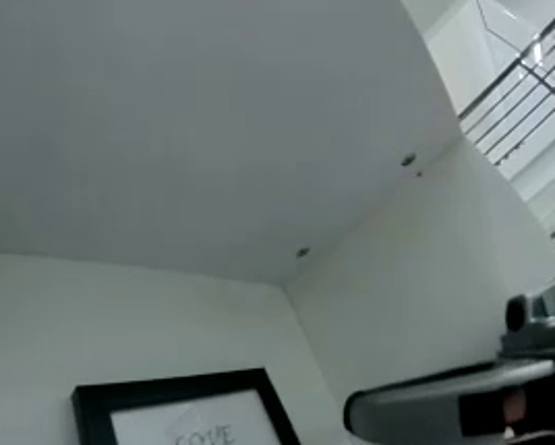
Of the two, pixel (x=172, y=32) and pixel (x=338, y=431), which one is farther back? Pixel (x=338, y=431)
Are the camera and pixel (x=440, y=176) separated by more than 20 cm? Yes
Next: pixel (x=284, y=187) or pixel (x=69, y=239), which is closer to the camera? Pixel (x=69, y=239)
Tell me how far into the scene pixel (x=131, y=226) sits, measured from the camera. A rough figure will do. 19 cm
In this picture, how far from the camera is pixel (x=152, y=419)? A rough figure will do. 14 cm
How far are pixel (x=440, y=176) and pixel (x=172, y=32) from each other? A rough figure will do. 27 cm
